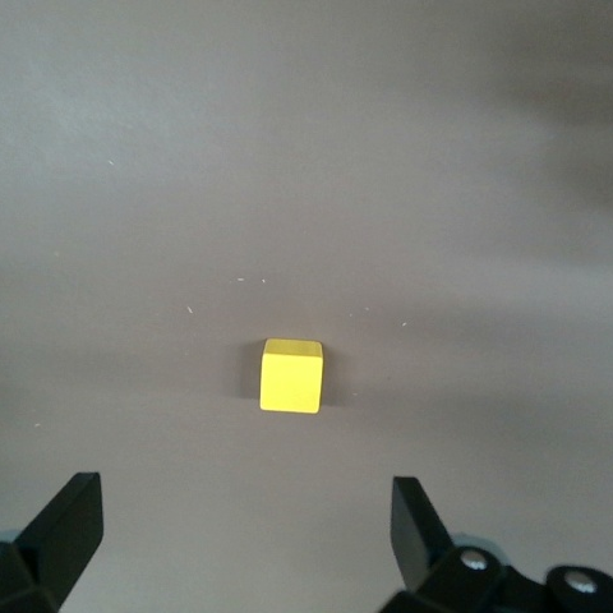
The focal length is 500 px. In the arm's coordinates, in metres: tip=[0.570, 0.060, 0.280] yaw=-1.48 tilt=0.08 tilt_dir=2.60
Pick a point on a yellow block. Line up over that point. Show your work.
Yellow block: at (290, 363)
Going straight down, the gripper lands at: (284, 317)
Offset right in the image ≈ 0.006 m
Offset up in the image ≈ -0.029 m
Image right, in the arm's axes = (cos(yaw), sin(yaw)) = (cos(-1.48), sin(-1.48)) = (0.091, -0.996)
Image up, in the arm's axes = (-sin(yaw), cos(yaw)) = (0.996, 0.091)
Move = offset right × image right + offset up × image up = 0.006 × (0.091, -0.996) + (-0.029) × (0.996, 0.091) = (-0.028, -0.009) m
Target = tip + move = (0.570, 0.060) + (-0.028, -0.009) = (0.542, 0.051) m
Length of the move = √((-0.028)² + (-0.009)²) = 0.029 m
Lined up to begin with (within 0.02 m)? 0.029 ≥ 0.02, so no
